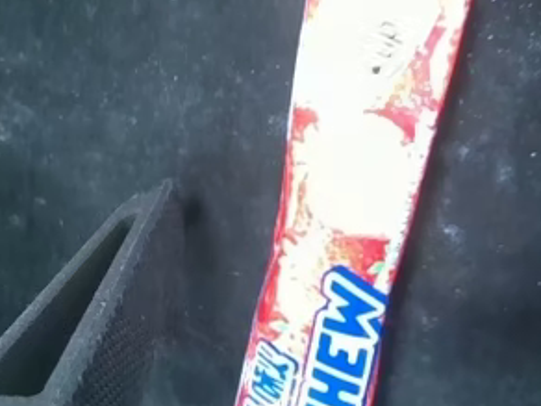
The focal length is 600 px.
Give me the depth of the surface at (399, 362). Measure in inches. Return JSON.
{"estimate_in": 5.3}

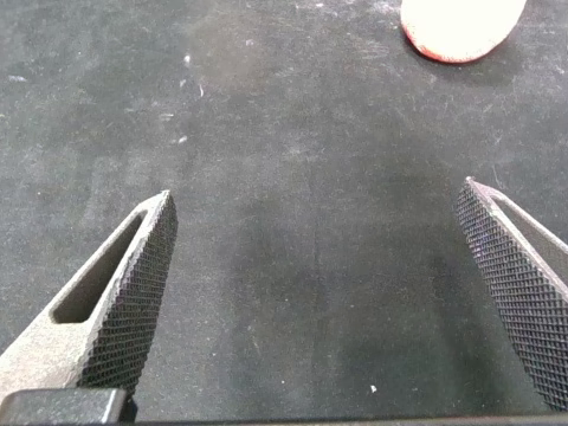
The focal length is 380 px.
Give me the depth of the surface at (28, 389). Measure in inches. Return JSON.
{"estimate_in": 2.5}

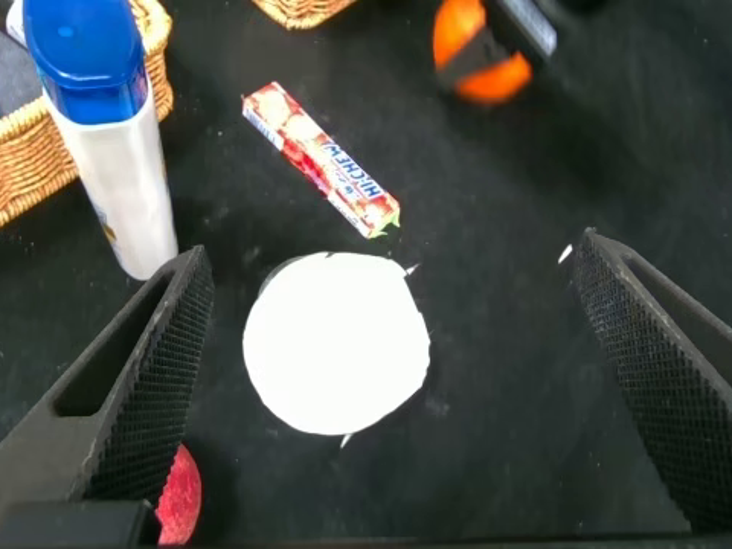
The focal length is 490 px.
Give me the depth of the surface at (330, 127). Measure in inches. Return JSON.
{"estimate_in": 14.2}

